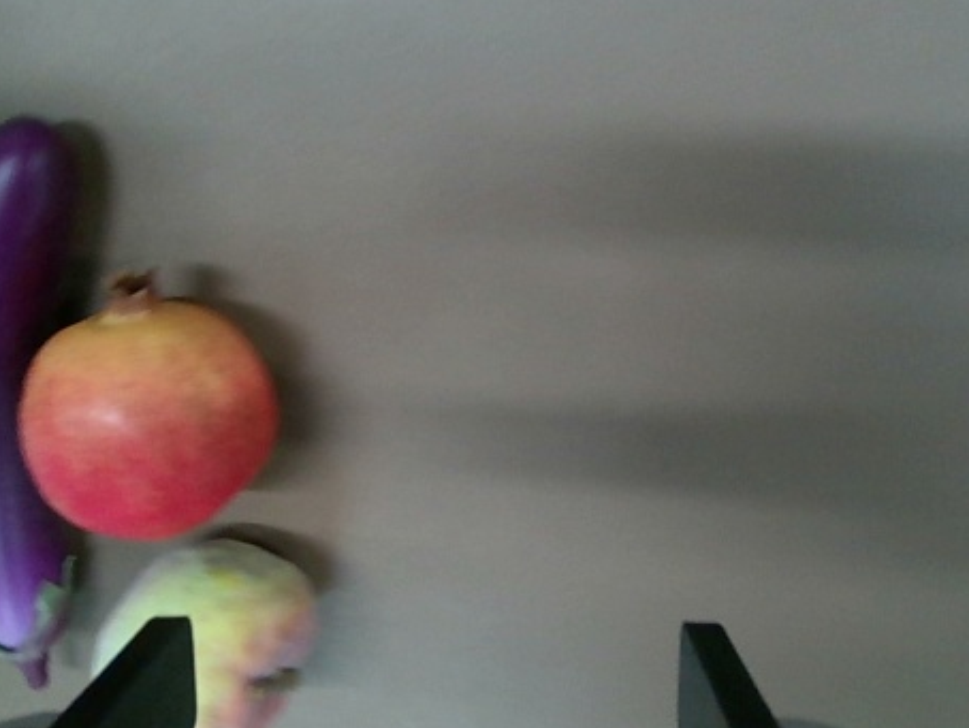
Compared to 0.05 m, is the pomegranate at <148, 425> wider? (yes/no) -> Yes
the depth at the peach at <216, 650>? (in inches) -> About 11.2 in
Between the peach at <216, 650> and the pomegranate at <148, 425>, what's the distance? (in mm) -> About 93 mm
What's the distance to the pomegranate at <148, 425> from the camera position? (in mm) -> About 240 mm
